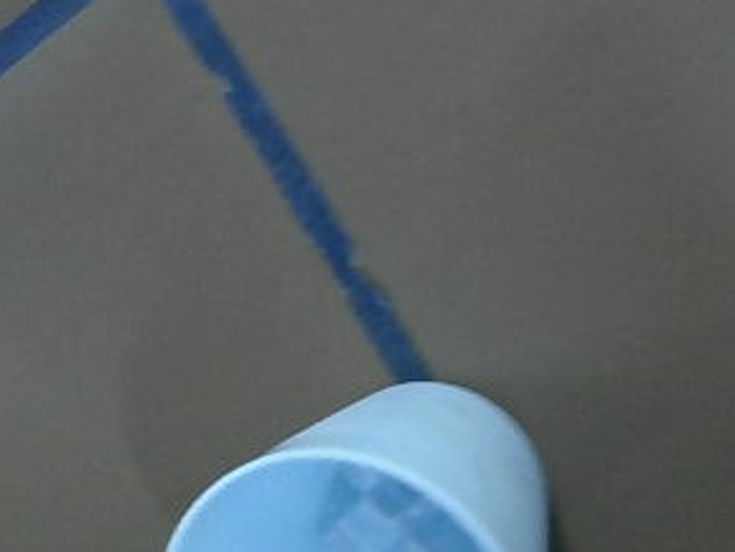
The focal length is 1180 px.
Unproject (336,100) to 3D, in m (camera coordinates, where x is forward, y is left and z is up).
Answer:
(0.296, 0.008, 0.044)

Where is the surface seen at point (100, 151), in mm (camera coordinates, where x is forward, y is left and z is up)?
(316, 73, 34)

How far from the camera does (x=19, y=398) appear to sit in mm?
338

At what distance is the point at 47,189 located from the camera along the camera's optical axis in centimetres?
32.3

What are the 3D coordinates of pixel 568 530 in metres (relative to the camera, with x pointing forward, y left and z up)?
(0.301, -0.049, -0.062)

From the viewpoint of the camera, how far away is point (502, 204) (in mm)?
289

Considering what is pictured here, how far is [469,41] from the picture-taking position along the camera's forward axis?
28.4 cm

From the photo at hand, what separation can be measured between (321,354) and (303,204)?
1.56 inches

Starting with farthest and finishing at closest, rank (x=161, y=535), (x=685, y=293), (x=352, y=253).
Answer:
(x=161, y=535), (x=352, y=253), (x=685, y=293)

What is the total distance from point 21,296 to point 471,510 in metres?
0.166

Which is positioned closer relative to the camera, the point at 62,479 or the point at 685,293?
the point at 685,293

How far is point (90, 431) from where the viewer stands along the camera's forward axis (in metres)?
0.334

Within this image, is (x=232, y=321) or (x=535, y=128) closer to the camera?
(x=535, y=128)

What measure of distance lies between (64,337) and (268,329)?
62 millimetres

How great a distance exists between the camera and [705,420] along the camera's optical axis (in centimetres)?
28.6

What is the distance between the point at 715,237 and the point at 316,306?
99 mm

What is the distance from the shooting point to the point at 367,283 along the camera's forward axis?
30.3cm

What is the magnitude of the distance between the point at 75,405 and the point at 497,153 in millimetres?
141

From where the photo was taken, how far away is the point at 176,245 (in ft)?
1.034

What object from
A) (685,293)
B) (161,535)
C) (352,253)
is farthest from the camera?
(161,535)

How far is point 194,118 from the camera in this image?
307 mm

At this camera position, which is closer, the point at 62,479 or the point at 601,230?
the point at 601,230

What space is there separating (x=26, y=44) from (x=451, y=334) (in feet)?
0.460
